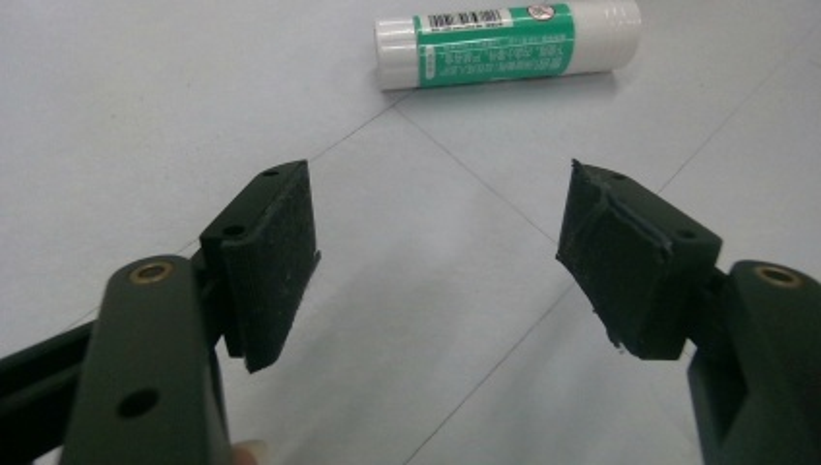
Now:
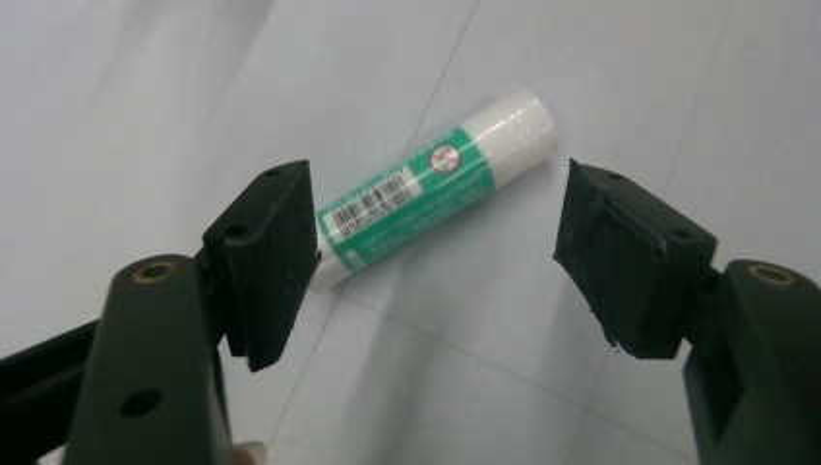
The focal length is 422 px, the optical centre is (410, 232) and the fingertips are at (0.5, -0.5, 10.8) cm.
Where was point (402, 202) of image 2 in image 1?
[491, 26]
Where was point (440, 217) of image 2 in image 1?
[514, 65]
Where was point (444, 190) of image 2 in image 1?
[530, 32]
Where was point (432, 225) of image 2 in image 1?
[503, 72]
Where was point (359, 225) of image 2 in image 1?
[447, 28]
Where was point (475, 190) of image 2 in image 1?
[554, 52]
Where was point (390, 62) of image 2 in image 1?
out of view
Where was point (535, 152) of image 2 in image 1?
[614, 48]
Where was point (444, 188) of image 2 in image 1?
[531, 30]
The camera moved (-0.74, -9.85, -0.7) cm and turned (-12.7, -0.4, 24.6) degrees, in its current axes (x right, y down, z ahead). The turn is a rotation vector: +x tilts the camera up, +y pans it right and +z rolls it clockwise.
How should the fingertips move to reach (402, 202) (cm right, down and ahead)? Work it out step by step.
Match in image 1: (491, 26)
Lens distortion: small
With the camera's turn undone = (491, 26) rotated by (12.7, 0.4, -24.6) degrees = (377, -123)
Parallax in y = -123 - 202 = -325 px
Pixels from centre = -123 - 232 = -355 px
Depth = (focal length * move down - pixels from centre * move ahead) / parallax = (422 * (-9.85) - (-355) * (-0.7)) / (-325) = (-4156.7 - 248.5) / (-325) = -4405.2 / (-325) = 13.6 cm
Right of the camera = (x - centre x) * depth / focal length = (402 - 410) * 13.6 / 422 = -0.3 cm
Down from the camera = (y - centre y) * depth / focal length = (202 - 232) * 13.6 / 422 = -1.0 cm
Offset = (right, down, depth) - fingertips = (-0.3, -1.0, 13.6) - (0.5, -0.5, 10.8) = (-0.8, -0.5, 2.8) cm
Between the fingers? no
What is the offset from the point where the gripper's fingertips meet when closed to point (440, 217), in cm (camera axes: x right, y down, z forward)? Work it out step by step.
Match in image 1: (514, 65)
Lens distortion: small
With the camera's turn undone = (514, 65) rotated by (12.7, 0.4, -24.6) degrees = (420, -88)
Parallax in y = -88 - 217 = -305 px
Pixels from centre = -88 - 232 = -320 px
Depth = (focal length * move down - pixels from centre * move ahead) / parallax = (422 * (-9.85) - (-320) * (-0.7)) / (-305) = (-4156.7 - 224) / (-305) = -4380.7 / (-305) = 14.4 cm
Right of the camera = (x - centre x) * depth / focal length = (440 - 410) * 14.4 / 422 = 1.0 cm
Down from the camera = (y - centre y) * depth / focal length = (217 - 232) * 14.4 / 422 = -0.5 cm
Offset = (right, down, depth) - fingertips = (1.0, -0.5, 14.4) - (0.5, -0.5, 10.8) = (0.5, 0.0, 3.6) cm
Between the fingers? no
